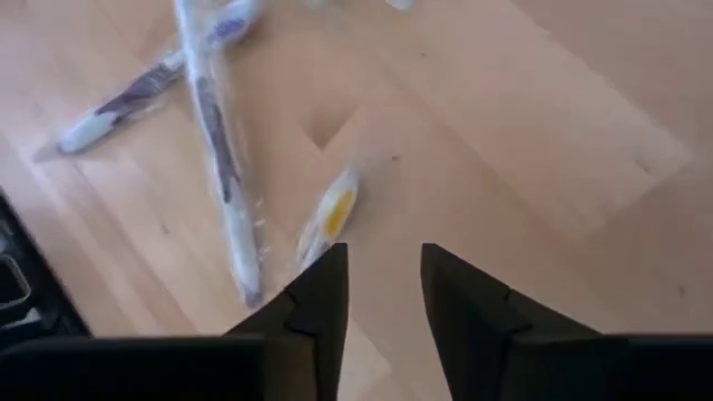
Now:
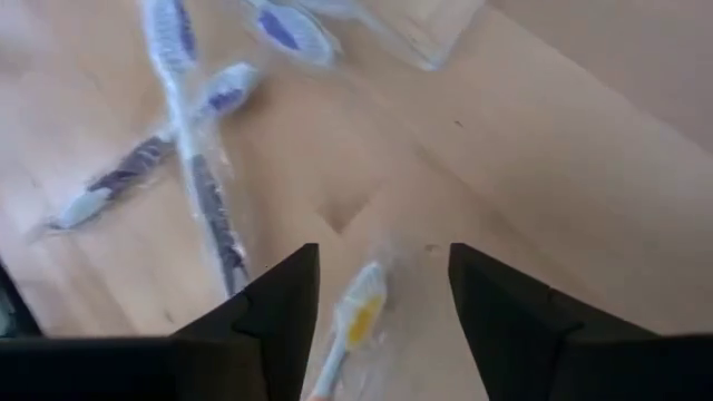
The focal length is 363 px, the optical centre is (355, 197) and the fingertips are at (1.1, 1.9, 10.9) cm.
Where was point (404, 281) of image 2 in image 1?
[373, 185]
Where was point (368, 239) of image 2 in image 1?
[345, 152]
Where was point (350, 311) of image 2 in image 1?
[327, 208]
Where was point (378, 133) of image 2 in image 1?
[358, 62]
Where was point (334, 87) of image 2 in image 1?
[324, 21]
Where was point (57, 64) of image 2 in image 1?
out of view
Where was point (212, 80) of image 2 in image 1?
[219, 12]
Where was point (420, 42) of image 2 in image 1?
out of view
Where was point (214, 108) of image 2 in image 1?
[220, 36]
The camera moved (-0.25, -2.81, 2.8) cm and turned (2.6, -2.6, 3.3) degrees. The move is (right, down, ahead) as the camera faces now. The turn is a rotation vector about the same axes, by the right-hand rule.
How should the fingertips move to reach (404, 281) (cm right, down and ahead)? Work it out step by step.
In image 1: (373, 185)
Lens distortion: small
Corrected for the turn = (373, 185) rotated by (-2.6, 2.6, -3.3) degrees = (389, 200)
Parallax in y = 200 - 281 = -81 px
Pixels from centre = 200 - 197 = 3 px
Depth = (focal length * move down - pixels from centre * move ahead) / parallax = (363 * (-2.81) - 3 * 2.8) / (-81) = (-1020.03 - 8.4) / (-81) = -1028.43 / (-81) = 12.7 cm
Right of the camera = (x - centre x) * depth / focal length = (404 - 355) * 12.7 / 363 = 1.7 cm
Down from the camera = (y - centre y) * depth / focal length = (281 - 197) * 12.7 / 363 = 2.9 cm
From the fingertips = (right, down, depth) - fingertips = (1.7, 2.9, 12.7) - (1.1, 1.9, 10.9) = (0.6, 1.0, 1.8) cm
Would closing now pinch that exact spot? maybe
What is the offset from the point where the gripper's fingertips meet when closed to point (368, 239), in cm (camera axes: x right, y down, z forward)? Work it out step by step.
In image 1: (345, 152)
Lens distortion: small
Corrected for the turn = (345, 152) rotated by (-2.6, 2.6, -3.3) degrees = (359, 169)
Parallax in y = 169 - 239 = -70 px
Pixels from centre = 169 - 197 = -28 px
Depth = (focal length * move down - pixels from centre * move ahead) / parallax = (363 * (-2.81) - (-28) * 2.8) / (-70) = (-1020.03 - (-78.4)) / (-70) = -941.63 / (-70) = 13.5 cm
Right of the camera = (x - centre x) * depth / focal length = (368 - 355) * 13.5 / 363 = 0.5 cm
Down from the camera = (y - centre y) * depth / focal length = (239 - 197) * 13.5 / 363 = 1.6 cm
From the fingertips = (right, down, depth) - fingertips = (0.5, 1.6, 13.5) - (1.1, 1.9, 10.9) = (-0.6, -0.3, 2.6) cm
Would closing now pinch that exact spot? no
